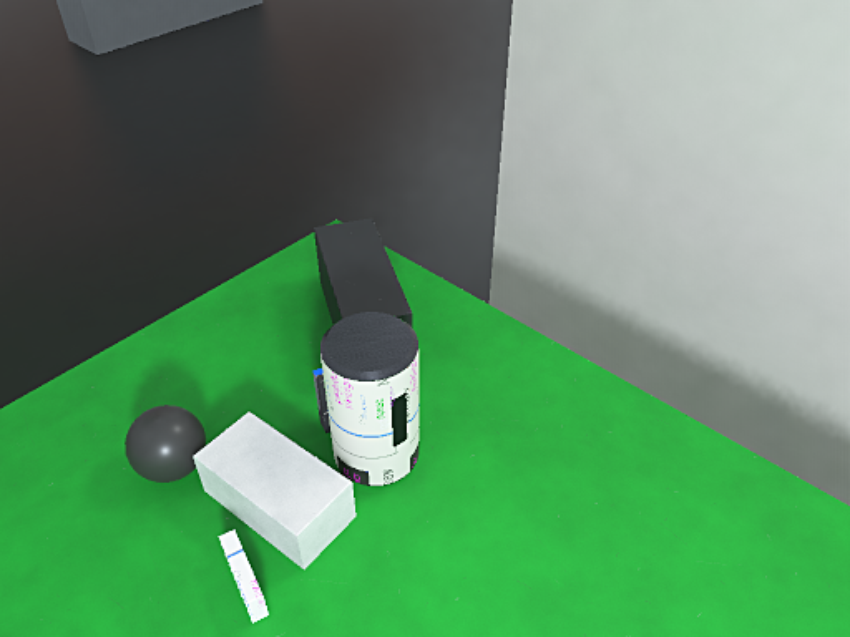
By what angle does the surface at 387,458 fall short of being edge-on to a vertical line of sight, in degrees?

0

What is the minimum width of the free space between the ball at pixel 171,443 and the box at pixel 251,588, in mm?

65

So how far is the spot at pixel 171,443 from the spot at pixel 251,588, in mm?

121

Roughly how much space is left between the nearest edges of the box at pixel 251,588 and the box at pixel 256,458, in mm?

16

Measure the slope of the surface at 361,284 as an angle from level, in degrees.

0

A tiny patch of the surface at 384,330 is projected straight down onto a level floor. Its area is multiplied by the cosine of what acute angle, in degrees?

0

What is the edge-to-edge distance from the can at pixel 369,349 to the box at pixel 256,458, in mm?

19

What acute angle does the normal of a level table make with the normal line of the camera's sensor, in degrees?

48

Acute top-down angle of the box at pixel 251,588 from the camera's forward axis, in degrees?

30

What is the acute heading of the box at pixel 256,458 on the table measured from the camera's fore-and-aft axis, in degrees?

52

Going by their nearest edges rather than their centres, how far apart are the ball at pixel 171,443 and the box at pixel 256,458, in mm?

8

